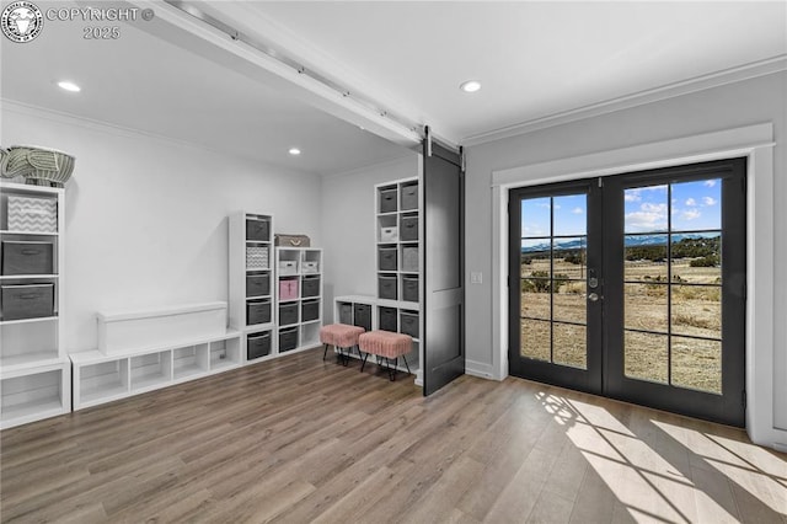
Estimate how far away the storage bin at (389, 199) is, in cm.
435.2
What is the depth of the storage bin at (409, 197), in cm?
410.5
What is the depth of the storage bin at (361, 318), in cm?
449.6
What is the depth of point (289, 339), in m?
4.85
